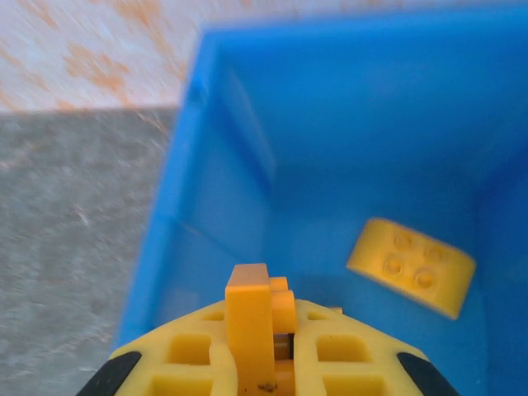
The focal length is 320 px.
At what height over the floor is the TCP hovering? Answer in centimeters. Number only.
10.9
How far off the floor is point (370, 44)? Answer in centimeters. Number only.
10.7
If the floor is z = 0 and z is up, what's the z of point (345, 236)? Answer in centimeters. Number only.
0.0
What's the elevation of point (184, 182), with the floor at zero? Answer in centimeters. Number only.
10.7
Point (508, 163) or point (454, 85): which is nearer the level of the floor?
point (508, 163)
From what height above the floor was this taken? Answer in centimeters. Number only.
20.7
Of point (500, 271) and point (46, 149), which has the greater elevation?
point (500, 271)
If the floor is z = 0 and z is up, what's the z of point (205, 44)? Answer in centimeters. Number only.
11.2
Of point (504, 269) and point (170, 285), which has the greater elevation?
point (170, 285)
